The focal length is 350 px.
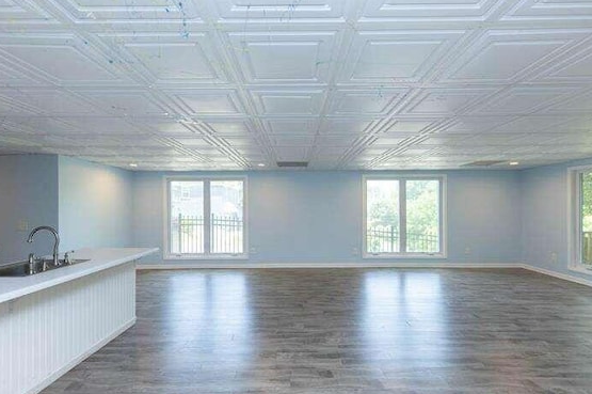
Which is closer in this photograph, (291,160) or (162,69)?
(162,69)

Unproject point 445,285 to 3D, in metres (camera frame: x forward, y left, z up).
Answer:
(6.33, -2.69, -1.60)

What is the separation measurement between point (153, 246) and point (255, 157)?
389 centimetres

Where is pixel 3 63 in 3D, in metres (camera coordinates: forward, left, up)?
(2.16, 1.78, 0.81)

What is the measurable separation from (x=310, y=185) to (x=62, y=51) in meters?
6.50

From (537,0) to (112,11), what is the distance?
190 centimetres

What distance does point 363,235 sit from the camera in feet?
27.1

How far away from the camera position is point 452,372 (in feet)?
9.80

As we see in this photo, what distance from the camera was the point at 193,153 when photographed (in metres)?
5.55

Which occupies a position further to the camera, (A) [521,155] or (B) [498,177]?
(B) [498,177]

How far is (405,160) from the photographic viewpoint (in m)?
6.63

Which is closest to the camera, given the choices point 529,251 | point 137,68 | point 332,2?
point 332,2

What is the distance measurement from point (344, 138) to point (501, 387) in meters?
2.98

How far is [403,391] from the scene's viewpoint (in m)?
2.68

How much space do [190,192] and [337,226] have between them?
357cm

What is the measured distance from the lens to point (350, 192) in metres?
8.26

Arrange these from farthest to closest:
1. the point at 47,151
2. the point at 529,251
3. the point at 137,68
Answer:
the point at 529,251 > the point at 47,151 > the point at 137,68

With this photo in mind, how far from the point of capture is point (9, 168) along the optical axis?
5.66 m

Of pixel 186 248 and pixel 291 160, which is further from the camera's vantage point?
pixel 186 248

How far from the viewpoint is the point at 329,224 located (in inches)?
325

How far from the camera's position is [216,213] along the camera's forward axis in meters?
8.36

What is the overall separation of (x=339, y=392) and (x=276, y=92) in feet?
7.65

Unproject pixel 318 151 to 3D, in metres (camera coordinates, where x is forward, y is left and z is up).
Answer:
(5.40, -0.34, 0.70)
